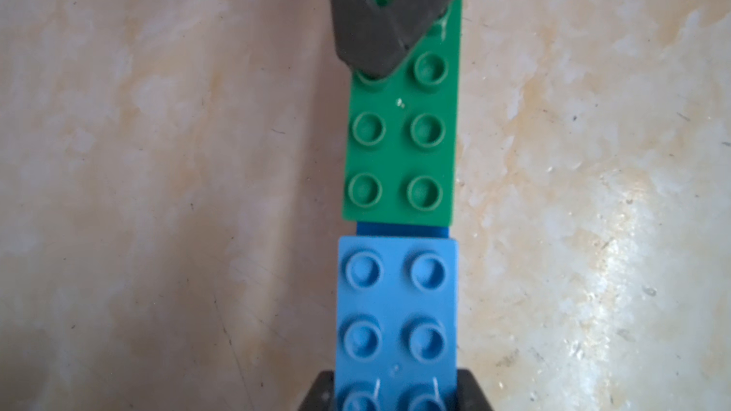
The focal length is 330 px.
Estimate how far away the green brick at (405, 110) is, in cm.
8.6
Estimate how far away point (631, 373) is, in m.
0.15
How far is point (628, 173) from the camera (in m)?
0.16
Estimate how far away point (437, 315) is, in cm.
7.8
